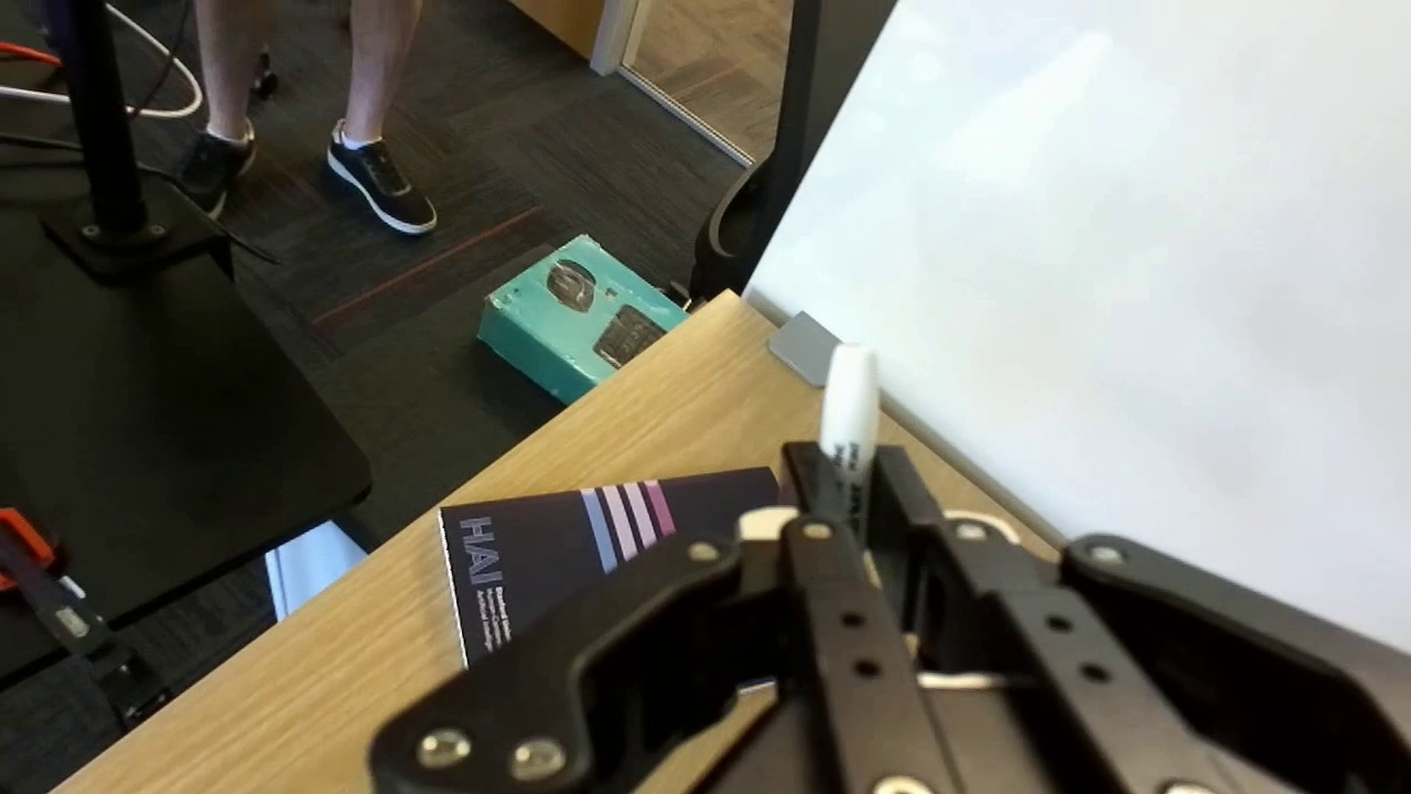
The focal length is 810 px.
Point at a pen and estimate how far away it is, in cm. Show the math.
Location: (850, 389)
Opposite edges: (819, 438), (875, 445)
Size in pixels = √((875 − 819)² + (445 − 438)²) = 56 px
True size ≈ 1.1 cm
Distance from the camera = focal length × true size ÷ size in pixels = 810 × 1.1 ÷ 56 = 15.9 cm
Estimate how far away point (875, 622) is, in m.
0.097
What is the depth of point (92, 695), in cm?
103.8
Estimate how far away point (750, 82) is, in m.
2.485
